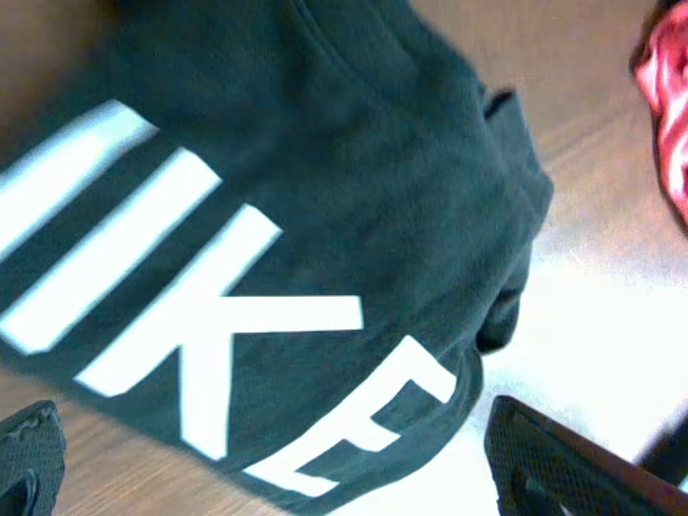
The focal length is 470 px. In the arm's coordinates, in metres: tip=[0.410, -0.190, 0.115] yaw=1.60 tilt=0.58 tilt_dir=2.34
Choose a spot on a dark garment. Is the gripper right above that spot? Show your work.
Dark garment: at (323, 101)
Where the gripper would land: (183, 342)
Error right in the image ≈ 0.051 m
Error up in the image ≈ 0.086 m
Image right, in the arm's axes = (cos(yaw), sin(yaw)) = (cos(1.60), sin(1.60)) = (-0.029, 1.000)
Image up, in the arm's axes = (-sin(yaw), cos(yaw)) = (-1.000, -0.029)
Move = error right · image right + error up · image up = 0.051 · (-0.029, 1.000) + 0.086 · (-1.000, -0.029) = (-0.087, 0.049) m
Goal = tip + move = (0.410, -0.190) + (-0.087, 0.049) = (0.323, -0.141) m
Distance to move = √((-0.087)² + 0.049²) = 0.100 m
Lined up (within 0.02 m)? 0.100 ≥ 0.02, so no
